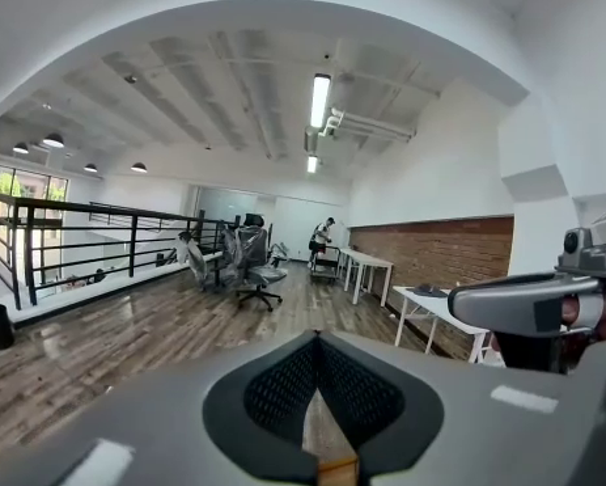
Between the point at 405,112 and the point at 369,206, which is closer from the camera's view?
the point at 405,112

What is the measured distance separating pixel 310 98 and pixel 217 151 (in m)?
3.373

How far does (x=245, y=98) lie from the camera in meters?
2.972

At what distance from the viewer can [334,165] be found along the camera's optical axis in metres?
5.336

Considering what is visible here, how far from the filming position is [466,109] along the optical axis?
1.372 meters

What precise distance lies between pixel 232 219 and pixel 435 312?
5.467 metres

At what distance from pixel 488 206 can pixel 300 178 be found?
4.771 m

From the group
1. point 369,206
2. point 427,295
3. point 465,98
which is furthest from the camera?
point 369,206

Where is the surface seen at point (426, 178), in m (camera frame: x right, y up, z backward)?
(1.539, 0.806, -2.148)

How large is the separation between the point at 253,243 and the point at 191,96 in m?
3.100

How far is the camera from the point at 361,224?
182.02 inches

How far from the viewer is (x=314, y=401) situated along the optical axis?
1.088m

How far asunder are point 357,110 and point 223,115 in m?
3.132

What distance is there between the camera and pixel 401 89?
1.991m

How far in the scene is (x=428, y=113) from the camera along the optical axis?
81.53 inches

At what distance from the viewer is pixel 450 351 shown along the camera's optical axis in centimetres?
148.3

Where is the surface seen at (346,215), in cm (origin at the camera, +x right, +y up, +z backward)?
(125.1, 80.1, -560.3)

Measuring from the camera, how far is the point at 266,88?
281.5 cm

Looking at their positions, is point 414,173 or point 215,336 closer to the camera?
point 215,336

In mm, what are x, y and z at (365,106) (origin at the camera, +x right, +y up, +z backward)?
(991, 2199, -2698)

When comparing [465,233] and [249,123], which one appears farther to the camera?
[249,123]

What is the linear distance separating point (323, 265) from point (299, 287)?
863 mm

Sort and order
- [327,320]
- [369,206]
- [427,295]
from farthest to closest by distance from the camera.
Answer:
1. [369,206]
2. [327,320]
3. [427,295]
